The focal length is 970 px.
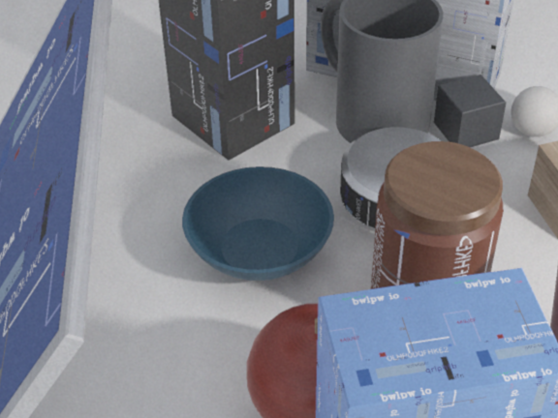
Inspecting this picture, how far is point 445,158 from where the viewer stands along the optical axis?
22.41 inches

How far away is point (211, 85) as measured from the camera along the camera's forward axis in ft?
2.33

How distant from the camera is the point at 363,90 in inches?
28.27

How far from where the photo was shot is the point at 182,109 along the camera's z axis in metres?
0.77

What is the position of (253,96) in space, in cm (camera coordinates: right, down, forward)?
(-1.9, -8.4, 72.6)

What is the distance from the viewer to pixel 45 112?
589 mm

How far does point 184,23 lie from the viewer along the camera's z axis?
0.70 meters

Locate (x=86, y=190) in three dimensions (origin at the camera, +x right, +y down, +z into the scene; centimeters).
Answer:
(-8.8, -0.9, 45.0)

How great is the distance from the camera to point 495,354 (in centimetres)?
41.9

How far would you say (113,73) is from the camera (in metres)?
0.83

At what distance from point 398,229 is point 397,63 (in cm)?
18.3

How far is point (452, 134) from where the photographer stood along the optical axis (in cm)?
75.1

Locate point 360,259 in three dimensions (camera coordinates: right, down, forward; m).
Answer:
(0.057, 0.035, 0.672)
